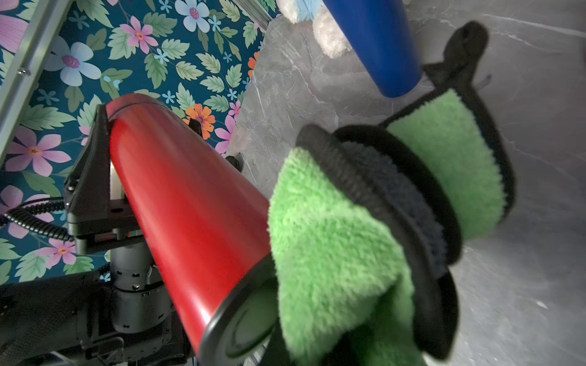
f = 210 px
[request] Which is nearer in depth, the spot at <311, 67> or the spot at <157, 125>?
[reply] In the comparison between the spot at <311, 67> and the spot at <157, 125>, the closer to the camera is the spot at <157, 125>.
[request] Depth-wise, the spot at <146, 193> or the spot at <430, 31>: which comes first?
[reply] For the spot at <146, 193> versus the spot at <430, 31>, closer to the camera is the spot at <146, 193>.
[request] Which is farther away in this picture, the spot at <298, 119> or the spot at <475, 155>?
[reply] From the camera's viewpoint, the farther of the spot at <298, 119> and the spot at <475, 155> is the spot at <298, 119>.
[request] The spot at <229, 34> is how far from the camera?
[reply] The camera sees the spot at <229, 34> at a depth of 0.637 m.
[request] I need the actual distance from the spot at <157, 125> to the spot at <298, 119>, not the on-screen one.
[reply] Measured point to point, the spot at <157, 125> and the spot at <298, 119> are 0.321 m apart.
